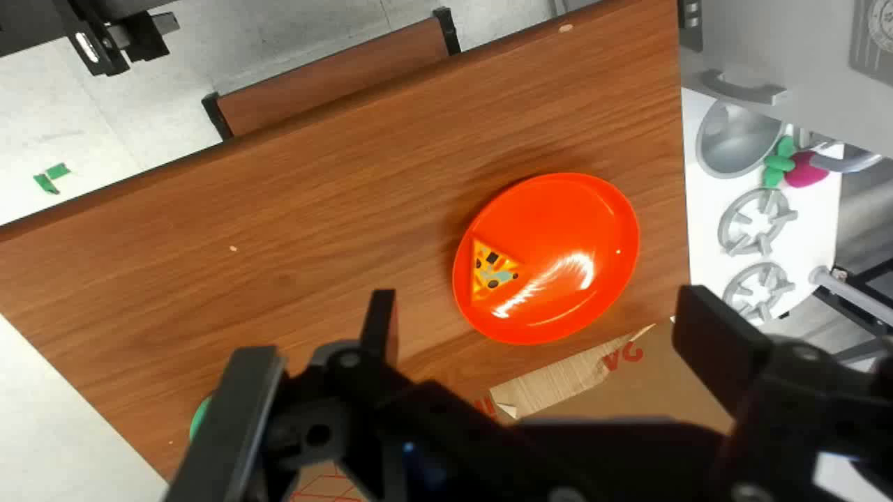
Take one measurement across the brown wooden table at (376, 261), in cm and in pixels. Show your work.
Physical span ≈ 59.0 cm
Edge pixels: (67, 380), (680, 145)
Apparent span = √((680 - 67)² + (380 - 145)²) = 657 px
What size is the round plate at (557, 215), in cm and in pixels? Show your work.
Physical span ≈ 19.0 cm
Edge pixels: (474, 329), (616, 187)
Apparent span = √((616 - 474)² + (329 - 187)²) = 201 px
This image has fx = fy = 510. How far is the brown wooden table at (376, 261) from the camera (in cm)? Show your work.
Distance = focal length · physical span / apparent span = 510 · 59.0 / 657 = 45.8 cm
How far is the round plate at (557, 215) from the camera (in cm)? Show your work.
Distance = focal length · physical span / apparent span = 510 · 19.0 / 201 = 48.2 cm
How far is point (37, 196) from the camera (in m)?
1.07
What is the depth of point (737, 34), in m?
0.61
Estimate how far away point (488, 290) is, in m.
0.50
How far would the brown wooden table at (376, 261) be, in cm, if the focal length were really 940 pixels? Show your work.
Distance = focal length · physical span / apparent span = 940 · 59.0 / 657 = 84.4 cm
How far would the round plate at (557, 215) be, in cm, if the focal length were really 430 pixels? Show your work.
Distance = focal length · physical span / apparent span = 430 · 19.0 / 201 = 40.6 cm
